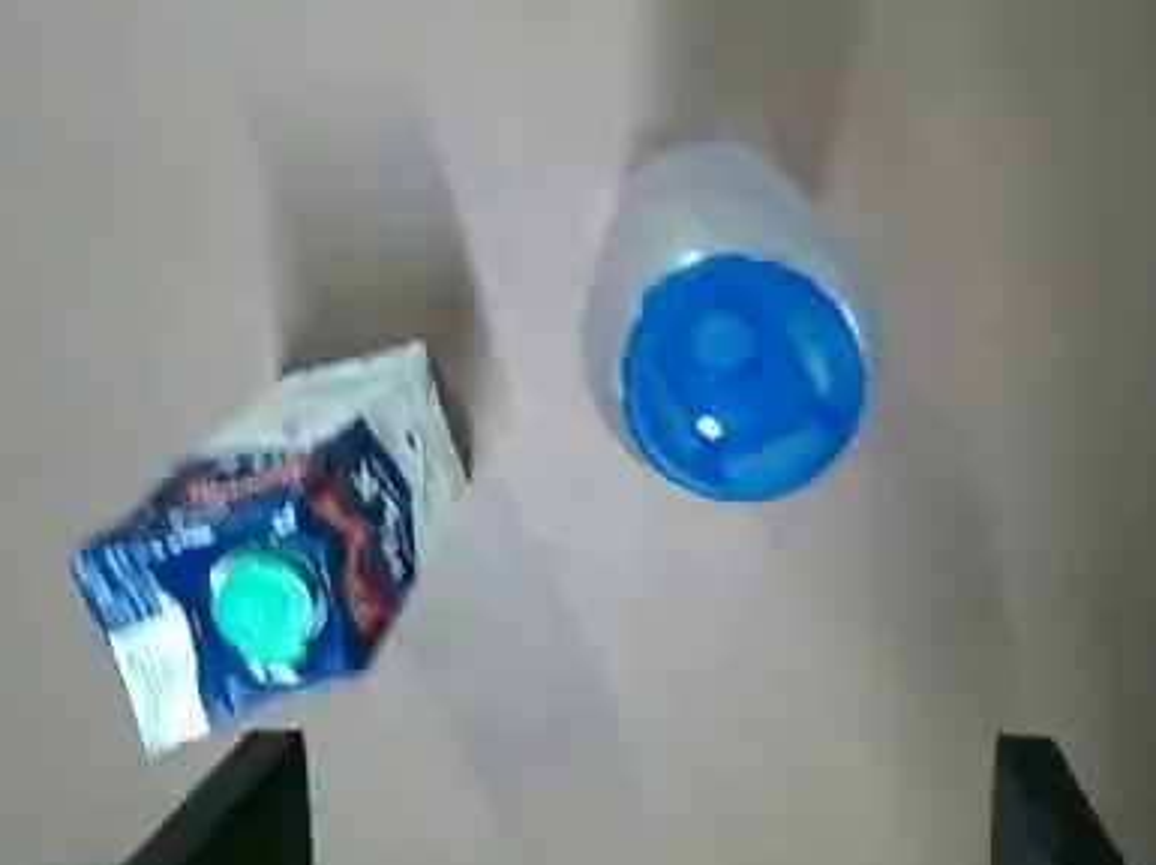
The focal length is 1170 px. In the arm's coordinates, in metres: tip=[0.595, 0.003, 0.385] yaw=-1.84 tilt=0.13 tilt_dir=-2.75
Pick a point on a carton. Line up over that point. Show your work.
Carton: pixel (271, 545)
Spot straight below the gripper: (652, 449)
Gap right in the image ≈ -0.119 m
Gap up in the image ≈ -0.047 m
Image right, in the arm's axes = (cos(yaw), sin(yaw)) = (cos(-1.84), sin(-1.84)) = (-0.266, -0.964)
Image up, in the arm's axes = (-sin(yaw), cos(yaw)) = (0.964, -0.266)
Move = gap right × image right + gap up × image up = -0.119 × (-0.266, -0.964) + (-0.047) × (0.964, -0.266) = (-0.014, 0.127) m
Goal = tip + move = (0.595, 0.003) + (-0.014, 0.127) = (0.581, 0.130) m
Length of the move = √((-0.014)² + 0.127²) = 0.128 m
Already lined up (within 0.02 m)? 0.128 ≥ 0.02, so no
